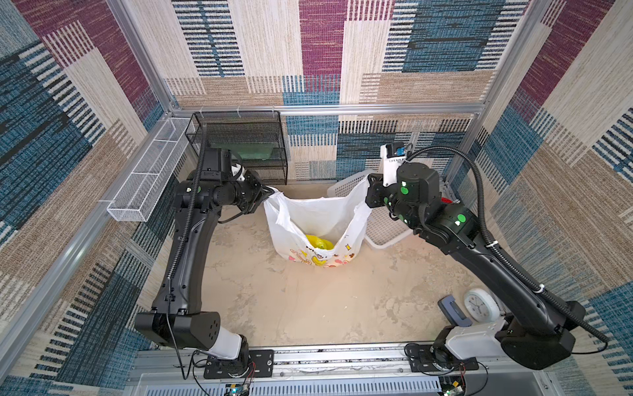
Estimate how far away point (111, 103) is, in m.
0.694
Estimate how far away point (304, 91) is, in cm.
92.2
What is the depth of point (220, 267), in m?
0.960
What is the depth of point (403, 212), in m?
0.494
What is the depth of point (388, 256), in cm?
97.8
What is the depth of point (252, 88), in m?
0.905
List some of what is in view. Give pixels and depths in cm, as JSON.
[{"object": "blue grey small device", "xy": [445, 302], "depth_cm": 84.0}, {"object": "white wire mesh basket", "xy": [135, 201], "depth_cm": 71.3}]
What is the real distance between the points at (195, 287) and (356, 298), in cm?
59.0
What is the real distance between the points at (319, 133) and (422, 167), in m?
0.691
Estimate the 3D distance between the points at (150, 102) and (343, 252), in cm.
83.6
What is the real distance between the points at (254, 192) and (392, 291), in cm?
60.4
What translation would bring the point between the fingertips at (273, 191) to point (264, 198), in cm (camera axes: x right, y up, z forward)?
-1.2, -2.3, -5.3
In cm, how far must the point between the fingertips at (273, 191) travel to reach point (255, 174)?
9.8
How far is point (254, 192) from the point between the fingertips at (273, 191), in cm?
10.3
